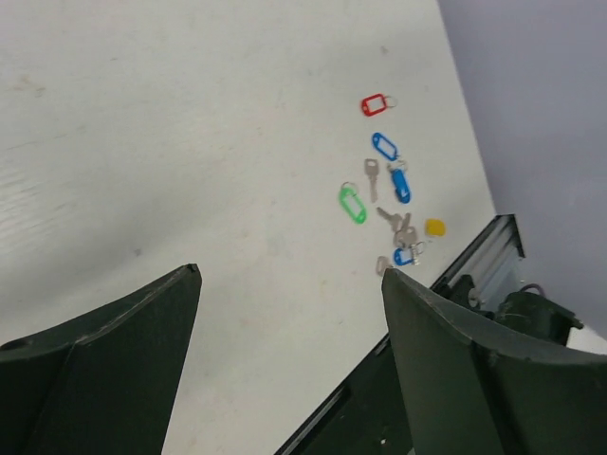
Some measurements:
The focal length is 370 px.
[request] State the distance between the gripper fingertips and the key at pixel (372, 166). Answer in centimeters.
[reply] 33.1
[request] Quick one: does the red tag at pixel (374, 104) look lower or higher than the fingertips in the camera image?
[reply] higher
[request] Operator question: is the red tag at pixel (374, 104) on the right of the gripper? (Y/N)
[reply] Y
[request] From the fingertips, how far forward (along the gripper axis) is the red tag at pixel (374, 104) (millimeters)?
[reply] 335
